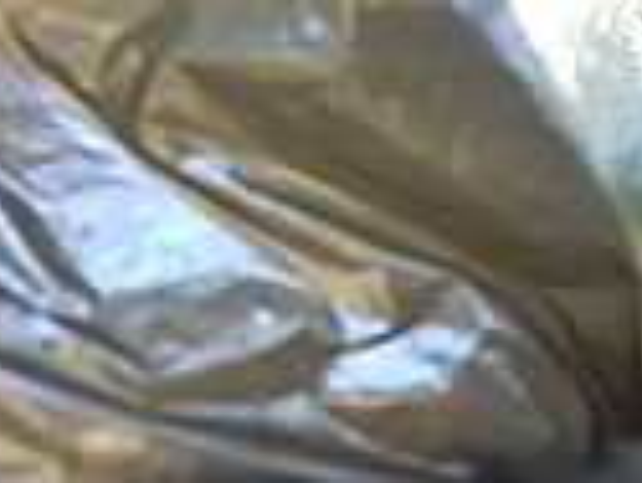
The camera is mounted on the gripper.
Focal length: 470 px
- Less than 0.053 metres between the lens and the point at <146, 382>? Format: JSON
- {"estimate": false}
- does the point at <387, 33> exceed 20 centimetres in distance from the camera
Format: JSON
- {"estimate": false}
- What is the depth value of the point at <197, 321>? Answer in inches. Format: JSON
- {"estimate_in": 4.7}
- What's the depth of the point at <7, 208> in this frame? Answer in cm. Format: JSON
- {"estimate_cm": 11.8}
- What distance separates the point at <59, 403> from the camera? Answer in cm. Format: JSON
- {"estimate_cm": 10.7}
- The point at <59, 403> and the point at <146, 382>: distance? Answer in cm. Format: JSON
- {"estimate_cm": 1.8}
